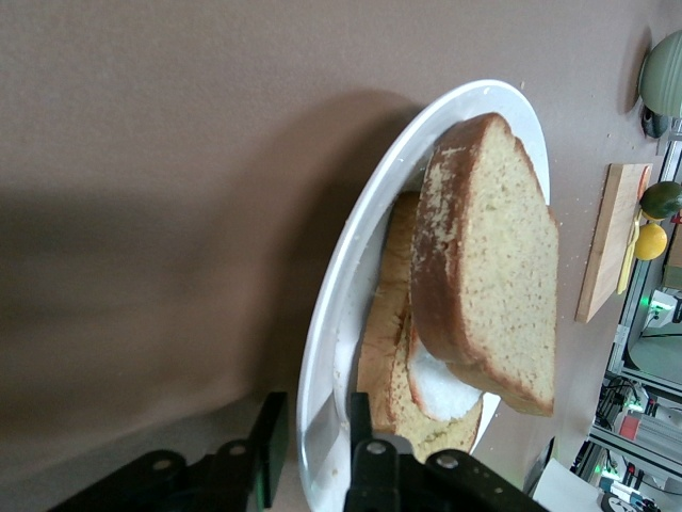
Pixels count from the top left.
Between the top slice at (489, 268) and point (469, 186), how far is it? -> 1.3 inches
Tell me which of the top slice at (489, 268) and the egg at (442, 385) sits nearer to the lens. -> the top slice
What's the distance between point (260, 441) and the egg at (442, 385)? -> 4.0 inches
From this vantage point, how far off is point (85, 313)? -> 4.1 inches
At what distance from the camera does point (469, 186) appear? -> 5.4 inches
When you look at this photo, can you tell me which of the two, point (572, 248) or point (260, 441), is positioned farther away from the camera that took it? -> point (572, 248)
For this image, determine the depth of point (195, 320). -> 5.0 inches
